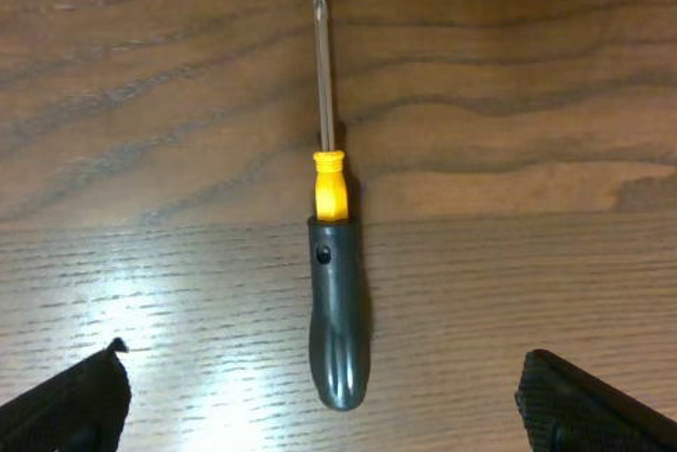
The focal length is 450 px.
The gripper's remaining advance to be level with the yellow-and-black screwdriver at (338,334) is 6.0 cm.
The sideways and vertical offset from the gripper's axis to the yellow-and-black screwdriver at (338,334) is 0.6 cm right and 3.4 cm down.
